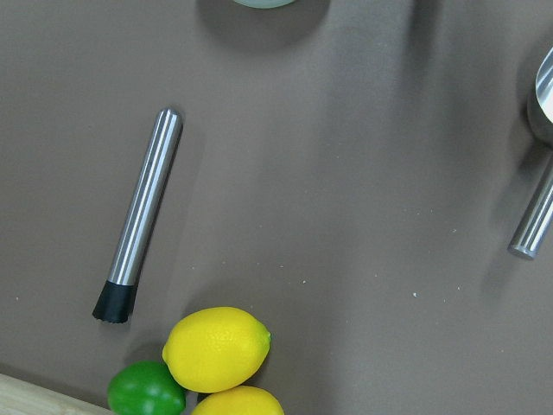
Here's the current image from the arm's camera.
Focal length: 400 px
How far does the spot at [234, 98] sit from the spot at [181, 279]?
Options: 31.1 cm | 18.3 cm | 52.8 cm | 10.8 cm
18.3 cm
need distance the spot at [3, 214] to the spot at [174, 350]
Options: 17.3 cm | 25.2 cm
25.2 cm
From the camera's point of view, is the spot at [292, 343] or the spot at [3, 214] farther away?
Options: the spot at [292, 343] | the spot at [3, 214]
the spot at [3, 214]
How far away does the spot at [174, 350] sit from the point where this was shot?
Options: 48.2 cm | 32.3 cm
32.3 cm
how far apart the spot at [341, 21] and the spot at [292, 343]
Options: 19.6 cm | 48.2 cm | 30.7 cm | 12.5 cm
30.7 cm
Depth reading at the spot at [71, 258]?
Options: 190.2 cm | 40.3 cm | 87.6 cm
40.3 cm
